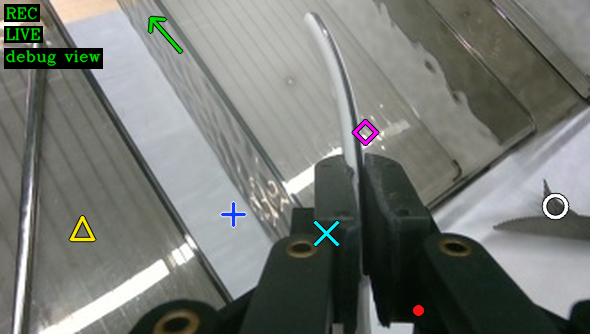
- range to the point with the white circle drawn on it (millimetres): 282
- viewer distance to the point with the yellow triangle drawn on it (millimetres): 221
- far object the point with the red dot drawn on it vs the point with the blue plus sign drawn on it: point with the blue plus sign drawn on it
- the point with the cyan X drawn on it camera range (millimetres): 77
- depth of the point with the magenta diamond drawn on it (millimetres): 280
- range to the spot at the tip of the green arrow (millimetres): 223
